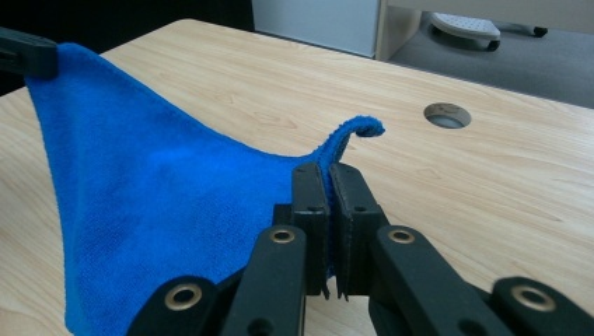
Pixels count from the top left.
Can you tell how far pixel (87, 244) is from the camera? [cm]
15.5 cm
So how far is pixel (568, 164) from pixel (52, 223)? [cm]
47.0 cm
Distance from camera: which is greater, pixel (63, 14) or pixel (572, 81)?
pixel (572, 81)
What distance separates pixel (109, 216) from the camera? [cm]
16.9 cm
Could you tell me how far apart pixel (572, 81) and pixel (87, 244) really are? [cm]
186.8 cm
How far away from the viewer does pixel (52, 223) sit? [cm]
27.0 cm
Which has more distance from the camera: pixel (163, 18) or pixel (568, 164)?
pixel (163, 18)
